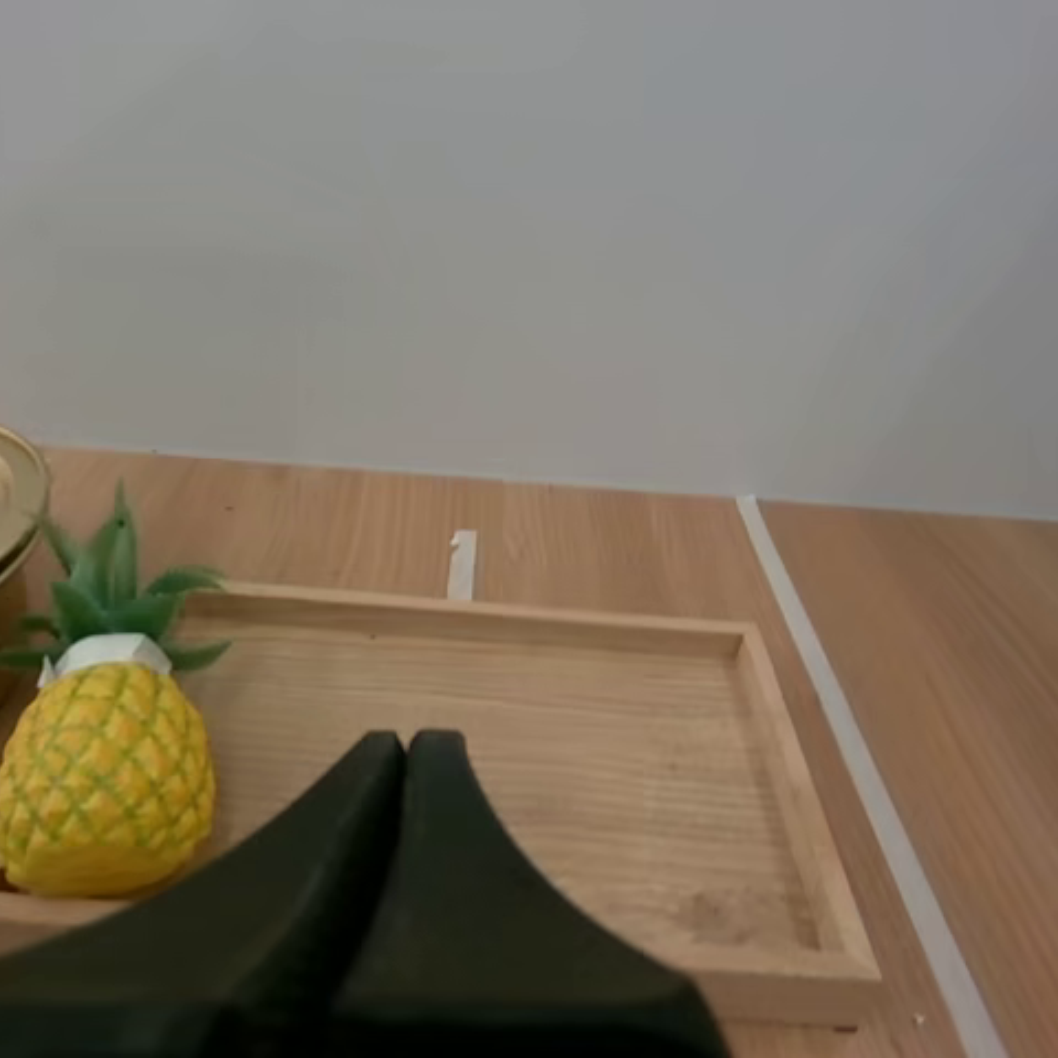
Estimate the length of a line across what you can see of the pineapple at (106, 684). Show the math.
Actual span ~ 11.9 cm
Edges: (101, 530), (114, 894)
Span in the image = sqrt((114 - 101)**2 + (894 - 530)**2) = 364 px
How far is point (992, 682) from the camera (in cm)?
38.6
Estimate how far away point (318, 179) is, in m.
0.416
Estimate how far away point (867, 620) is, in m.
0.418
